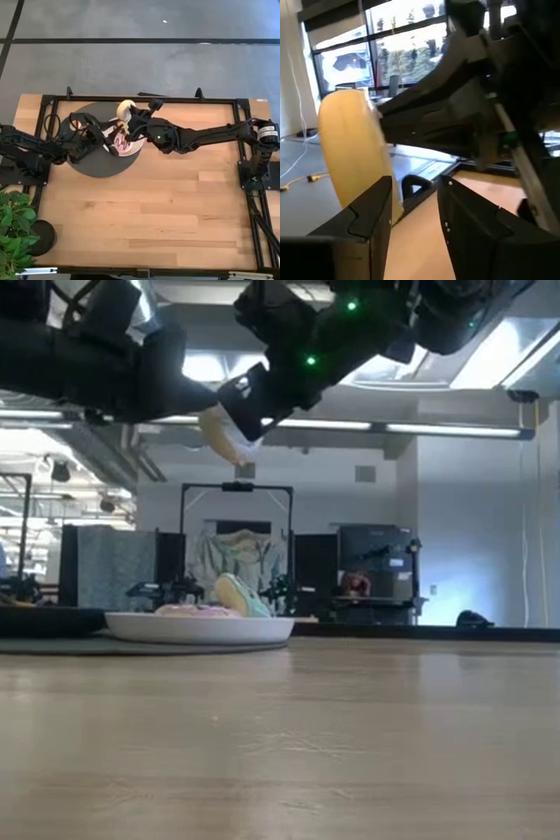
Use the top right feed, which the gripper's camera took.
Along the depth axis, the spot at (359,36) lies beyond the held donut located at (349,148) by 401 cm.
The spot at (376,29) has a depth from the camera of 396 cm.
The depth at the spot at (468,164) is 69 cm.
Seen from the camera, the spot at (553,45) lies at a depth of 13 cm.
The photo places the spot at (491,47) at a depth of 15 cm.
